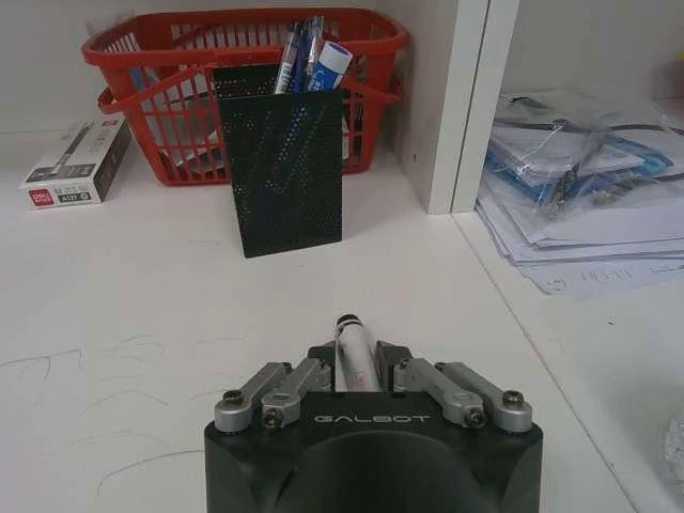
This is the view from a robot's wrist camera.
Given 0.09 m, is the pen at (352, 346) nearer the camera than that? No
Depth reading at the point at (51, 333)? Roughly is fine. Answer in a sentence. The depth is 0.24 m.
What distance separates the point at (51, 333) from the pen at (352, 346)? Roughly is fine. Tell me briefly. About 0.17 m.
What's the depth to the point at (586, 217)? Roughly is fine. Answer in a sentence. The point at (586, 217) sits about 0.31 m away.
